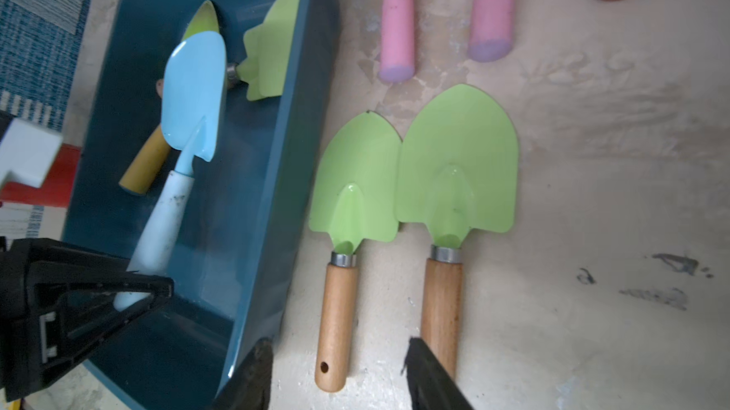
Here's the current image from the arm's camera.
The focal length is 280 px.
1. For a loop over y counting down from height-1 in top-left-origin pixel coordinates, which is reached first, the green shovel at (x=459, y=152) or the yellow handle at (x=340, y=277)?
The yellow handle.
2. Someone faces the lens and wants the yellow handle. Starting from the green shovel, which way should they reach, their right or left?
Right.
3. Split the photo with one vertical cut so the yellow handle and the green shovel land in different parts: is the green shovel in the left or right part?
Right.
